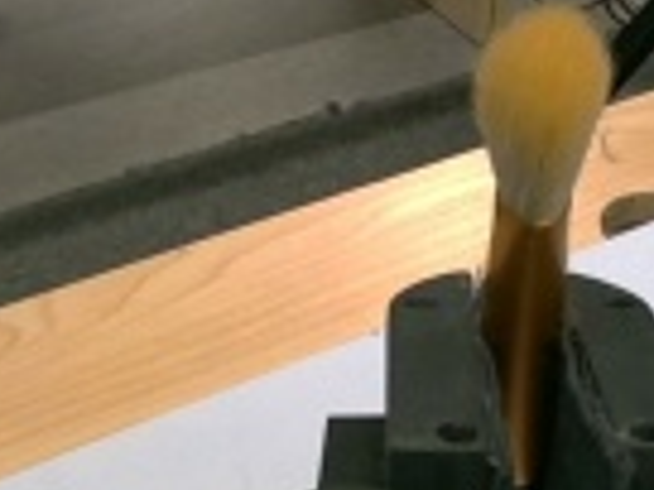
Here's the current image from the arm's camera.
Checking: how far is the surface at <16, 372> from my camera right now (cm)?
Depth: 37.5cm.
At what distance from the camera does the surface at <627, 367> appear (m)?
About 0.089m from the camera.
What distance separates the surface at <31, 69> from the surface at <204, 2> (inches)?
I'd say 13.1in.
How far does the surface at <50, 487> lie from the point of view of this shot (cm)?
Depth: 31.2cm.
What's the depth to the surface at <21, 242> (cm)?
Estimated at 137.1cm.
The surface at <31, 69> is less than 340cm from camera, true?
yes
